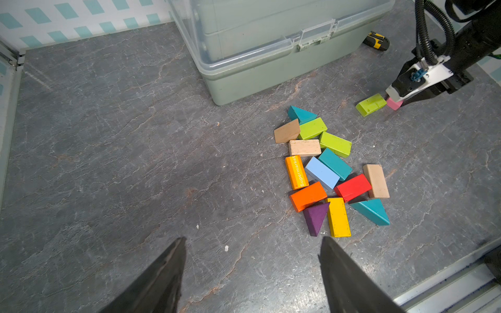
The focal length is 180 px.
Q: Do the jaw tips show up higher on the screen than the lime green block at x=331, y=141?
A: No
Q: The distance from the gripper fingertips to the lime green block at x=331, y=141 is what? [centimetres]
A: About 30.9 centimetres
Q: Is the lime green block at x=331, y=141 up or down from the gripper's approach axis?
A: Down
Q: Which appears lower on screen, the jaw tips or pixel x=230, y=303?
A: Pixel x=230, y=303
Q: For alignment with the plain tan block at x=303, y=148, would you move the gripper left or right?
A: Right
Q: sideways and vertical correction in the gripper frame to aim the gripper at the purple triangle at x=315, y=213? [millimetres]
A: Right: 103 millimetres and down: 125 millimetres
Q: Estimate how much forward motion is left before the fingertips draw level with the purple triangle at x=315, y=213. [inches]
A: About 5.9 inches
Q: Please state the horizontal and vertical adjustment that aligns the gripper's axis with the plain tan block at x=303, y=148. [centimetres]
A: Right: 10.0 centimetres and down: 6.1 centimetres
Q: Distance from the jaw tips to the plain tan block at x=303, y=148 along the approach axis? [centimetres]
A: About 24.7 centimetres
